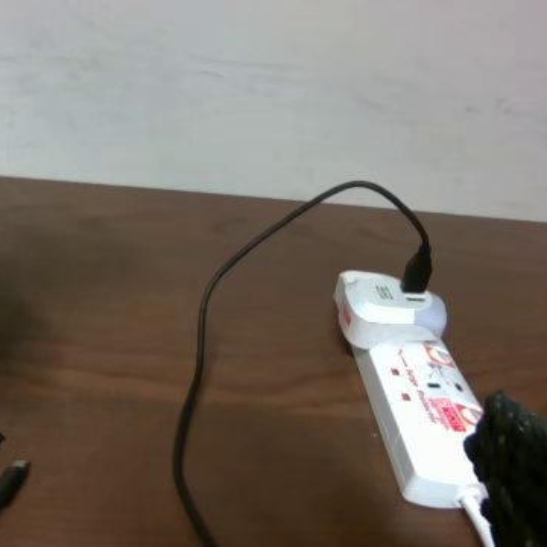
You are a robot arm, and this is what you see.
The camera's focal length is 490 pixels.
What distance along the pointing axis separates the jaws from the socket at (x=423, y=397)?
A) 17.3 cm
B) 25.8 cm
A)
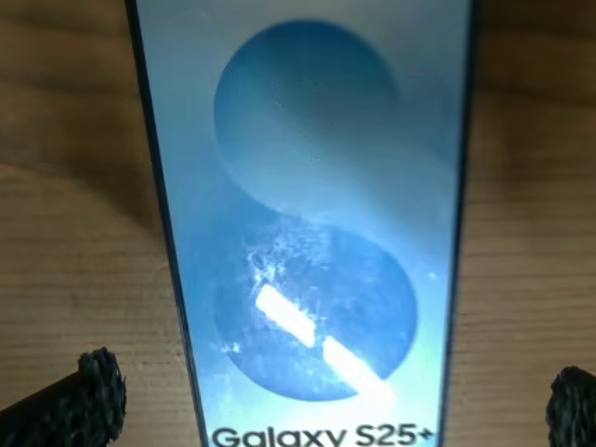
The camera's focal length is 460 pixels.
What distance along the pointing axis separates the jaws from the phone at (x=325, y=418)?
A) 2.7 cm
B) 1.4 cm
A)
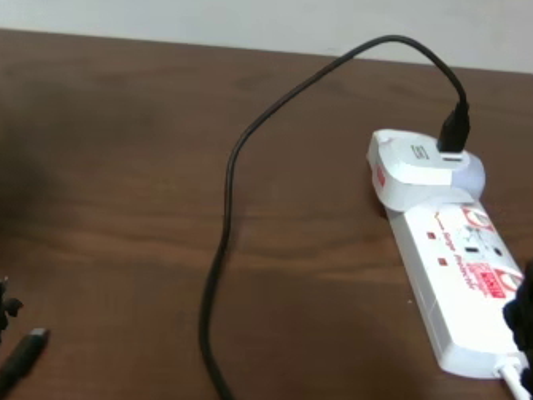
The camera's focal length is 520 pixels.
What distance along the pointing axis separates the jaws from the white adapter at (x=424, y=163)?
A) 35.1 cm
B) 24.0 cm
B)
